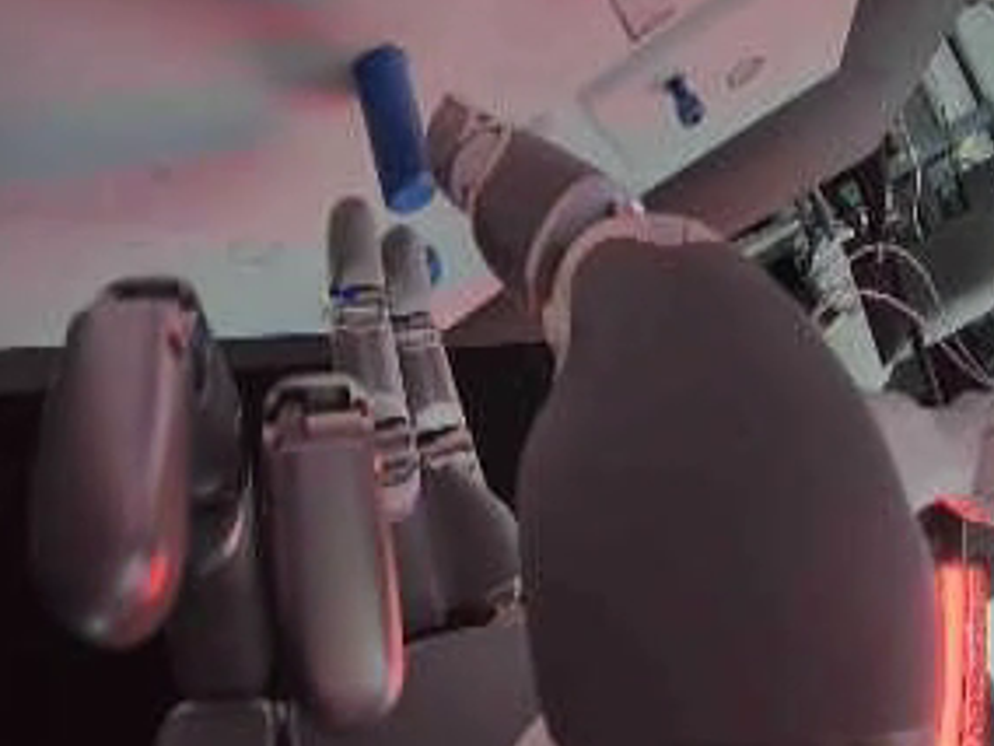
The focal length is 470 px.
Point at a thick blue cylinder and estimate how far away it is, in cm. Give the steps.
Pixel: (383, 75)
Opposite edges: (377, 51), (413, 212)
Size in the image = √((413 - 377)² + (212 - 51)²) = 165 px
Actual size ≈ 4.1 cm
Depth = focal length · actual size / size in the image = 470 · 4.1 / 165 = 11.7 cm
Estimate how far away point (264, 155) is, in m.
0.146
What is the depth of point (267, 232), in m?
0.186
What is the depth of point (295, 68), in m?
0.122
